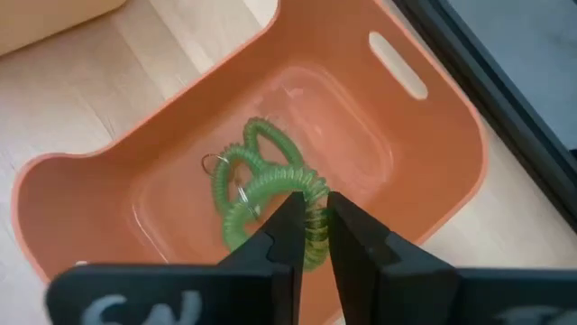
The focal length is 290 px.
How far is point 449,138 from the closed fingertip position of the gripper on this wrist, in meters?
0.100

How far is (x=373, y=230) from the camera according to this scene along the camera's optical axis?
0.244 ft

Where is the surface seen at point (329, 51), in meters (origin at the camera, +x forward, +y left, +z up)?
(0.198, -0.028, 0.077)

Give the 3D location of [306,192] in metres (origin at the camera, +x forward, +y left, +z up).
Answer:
(0.110, -0.007, -0.011)

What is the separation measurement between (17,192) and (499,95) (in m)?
0.306

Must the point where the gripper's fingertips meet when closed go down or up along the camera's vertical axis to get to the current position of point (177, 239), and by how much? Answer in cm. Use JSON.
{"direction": "down", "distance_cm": 3.6}

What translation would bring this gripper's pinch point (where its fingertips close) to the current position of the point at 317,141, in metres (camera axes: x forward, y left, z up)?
(0.111, -0.011, 0.035)

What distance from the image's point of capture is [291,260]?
0.062m

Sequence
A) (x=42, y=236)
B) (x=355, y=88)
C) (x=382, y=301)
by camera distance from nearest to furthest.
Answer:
(x=382, y=301)
(x=42, y=236)
(x=355, y=88)

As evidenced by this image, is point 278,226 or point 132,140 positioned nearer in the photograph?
point 278,226

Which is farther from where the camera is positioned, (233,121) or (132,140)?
(233,121)

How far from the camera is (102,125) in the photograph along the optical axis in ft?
0.715

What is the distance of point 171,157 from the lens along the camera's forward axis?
0.211 meters

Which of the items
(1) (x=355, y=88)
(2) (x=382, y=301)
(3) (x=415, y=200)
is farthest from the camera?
(1) (x=355, y=88)

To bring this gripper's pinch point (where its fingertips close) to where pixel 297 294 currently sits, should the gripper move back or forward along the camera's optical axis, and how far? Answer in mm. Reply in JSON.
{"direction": "back", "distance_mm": 37}

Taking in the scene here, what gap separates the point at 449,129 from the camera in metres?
0.160

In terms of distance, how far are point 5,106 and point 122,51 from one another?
0.093m

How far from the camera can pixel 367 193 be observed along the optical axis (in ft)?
0.714

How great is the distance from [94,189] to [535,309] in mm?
203

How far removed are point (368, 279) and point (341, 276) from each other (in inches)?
0.93

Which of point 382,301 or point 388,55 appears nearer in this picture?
point 382,301

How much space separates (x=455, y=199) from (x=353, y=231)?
9.9 centimetres

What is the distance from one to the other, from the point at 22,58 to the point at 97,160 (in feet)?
0.432

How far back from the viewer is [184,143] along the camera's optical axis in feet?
0.695

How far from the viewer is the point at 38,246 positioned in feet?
0.449

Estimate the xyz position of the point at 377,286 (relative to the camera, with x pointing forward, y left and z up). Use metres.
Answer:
(0.062, -0.019, -0.026)

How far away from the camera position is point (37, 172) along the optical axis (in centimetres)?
13.9
